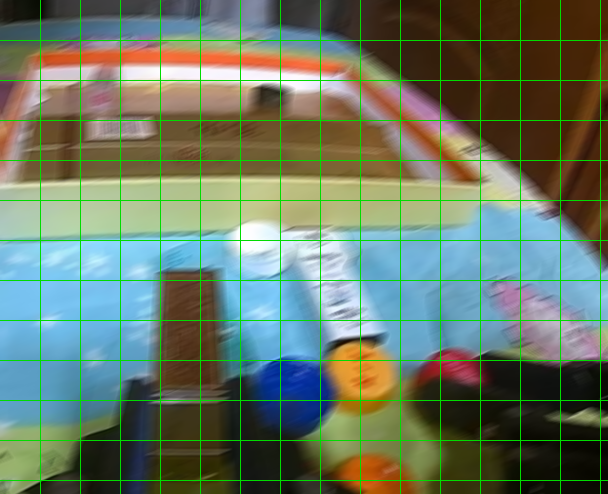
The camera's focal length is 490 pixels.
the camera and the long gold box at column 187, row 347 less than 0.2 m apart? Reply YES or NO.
YES
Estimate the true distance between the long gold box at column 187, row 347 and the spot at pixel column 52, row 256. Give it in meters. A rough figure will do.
0.13 m
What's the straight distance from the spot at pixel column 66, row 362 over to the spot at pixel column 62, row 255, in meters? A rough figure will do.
0.07 m
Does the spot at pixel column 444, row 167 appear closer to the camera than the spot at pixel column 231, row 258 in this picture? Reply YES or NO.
NO
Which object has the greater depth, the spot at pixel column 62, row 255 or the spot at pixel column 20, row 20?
The spot at pixel column 20, row 20
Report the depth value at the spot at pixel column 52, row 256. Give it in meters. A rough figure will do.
0.21 m
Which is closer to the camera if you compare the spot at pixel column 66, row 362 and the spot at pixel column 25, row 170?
The spot at pixel column 66, row 362
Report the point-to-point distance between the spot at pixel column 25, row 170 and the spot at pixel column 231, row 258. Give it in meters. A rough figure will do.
0.14 m
